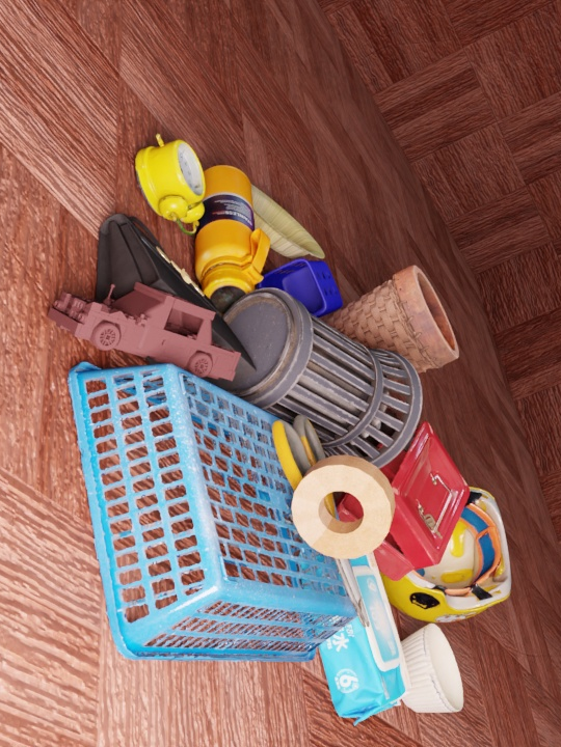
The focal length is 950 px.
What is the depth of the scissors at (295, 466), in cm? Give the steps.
Opposite edges: (289, 423), (362, 624)
Real size across the view ≈ 21.6 cm
Size in the image = sqrt((362 - 289)^2 + (624 - 423)^2) = 214 px
Depth = focal length * real size / size in the image = 950 * 21.6 / 214 = 95.9 cm
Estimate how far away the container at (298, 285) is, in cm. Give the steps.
Opposite edges: (268, 271), (341, 308)
Real size across the view ≈ 11.8 cm
Size in the image = sqrt((341 - 268)^2 + (308 - 271)^2) = 82 px
Depth = focal length * real size / size in the image = 950 * 11.8 / 82 = 136.7 cm
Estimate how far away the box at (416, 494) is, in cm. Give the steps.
Opposite edges: (339, 519), (434, 432)
Real size across the view ≈ 16.2 cm
Size in the image = sqrt((434 - 339)^2 + (519 - 432)^2) = 129 px
Depth = focal length * real size / size in the image = 950 * 16.2 / 129 = 119.3 cm
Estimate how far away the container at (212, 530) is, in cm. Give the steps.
Opposite edges: (175, 366), (175, 660)
Real size across the view ≈ 27.9 cm
Size in the image = 660 - 366 = 294 px
Depth = focal length * real size / size in the image = 950 * 27.9 / 294 = 90.2 cm
